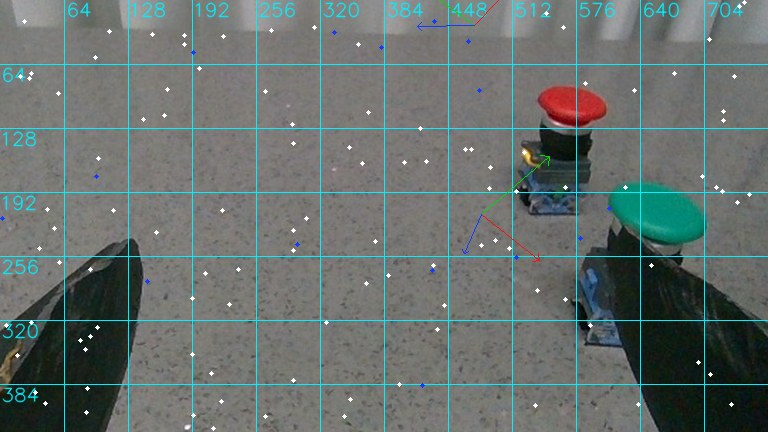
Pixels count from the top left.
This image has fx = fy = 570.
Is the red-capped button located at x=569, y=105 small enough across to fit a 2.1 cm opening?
no
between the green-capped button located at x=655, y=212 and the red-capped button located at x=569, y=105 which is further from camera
the red-capped button
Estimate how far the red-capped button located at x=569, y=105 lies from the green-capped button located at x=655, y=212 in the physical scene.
10.1 cm
